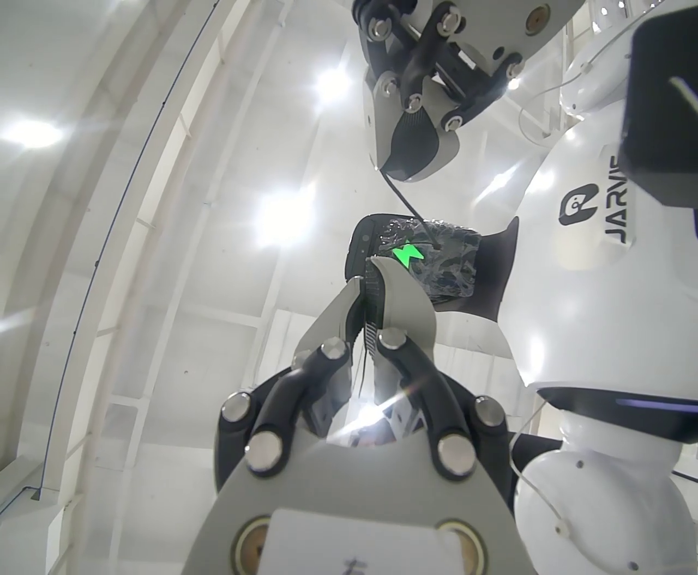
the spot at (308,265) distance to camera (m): 4.08
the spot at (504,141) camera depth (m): 4.96
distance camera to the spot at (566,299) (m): 0.21
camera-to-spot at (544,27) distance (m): 0.11
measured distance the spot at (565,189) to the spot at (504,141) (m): 5.91
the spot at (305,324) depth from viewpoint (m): 4.06
